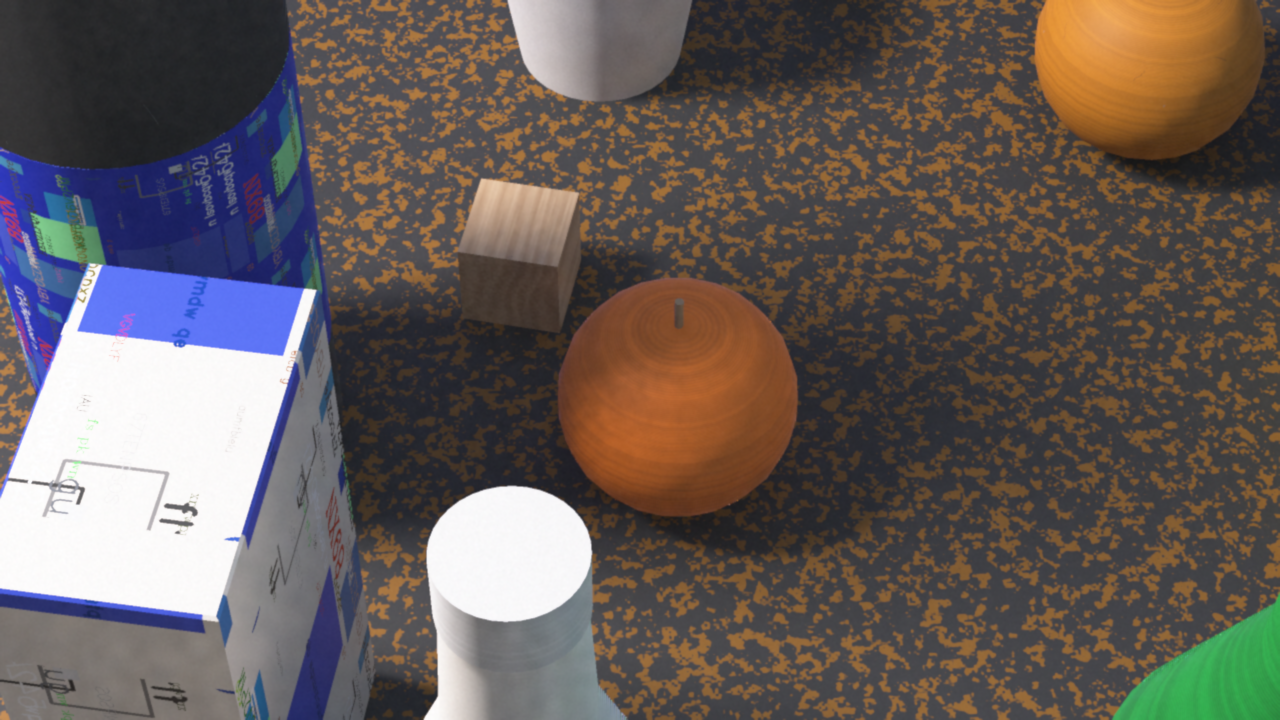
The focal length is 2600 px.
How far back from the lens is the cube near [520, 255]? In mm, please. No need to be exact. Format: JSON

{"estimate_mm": 788}

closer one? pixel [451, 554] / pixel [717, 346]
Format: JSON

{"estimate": "pixel [451, 554]"}

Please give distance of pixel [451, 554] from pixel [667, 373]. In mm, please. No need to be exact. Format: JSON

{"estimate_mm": 251}

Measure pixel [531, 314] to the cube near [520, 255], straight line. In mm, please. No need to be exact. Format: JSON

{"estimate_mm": 25}

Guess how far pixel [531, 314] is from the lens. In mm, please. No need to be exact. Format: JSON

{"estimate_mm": 805}

